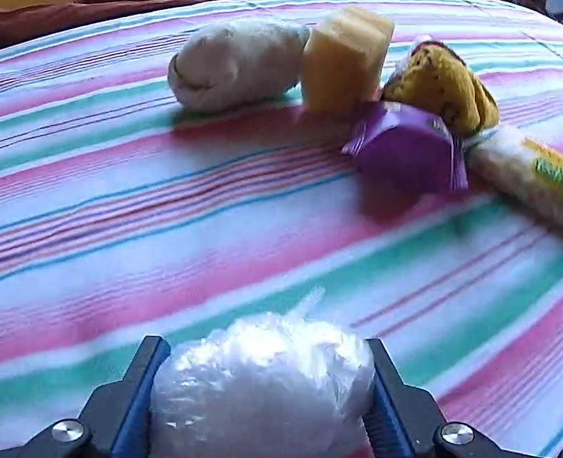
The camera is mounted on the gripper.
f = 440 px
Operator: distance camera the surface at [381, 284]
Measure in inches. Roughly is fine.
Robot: Looks like 6 in.
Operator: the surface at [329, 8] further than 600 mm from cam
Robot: No
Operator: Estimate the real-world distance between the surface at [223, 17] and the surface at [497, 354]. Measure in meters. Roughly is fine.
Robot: 0.35 m
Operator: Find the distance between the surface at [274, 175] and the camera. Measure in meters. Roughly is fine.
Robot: Around 0.20 m.
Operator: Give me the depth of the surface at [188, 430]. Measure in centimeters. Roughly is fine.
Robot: Looks like 8 cm.
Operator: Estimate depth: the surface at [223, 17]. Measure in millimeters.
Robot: About 360 mm.
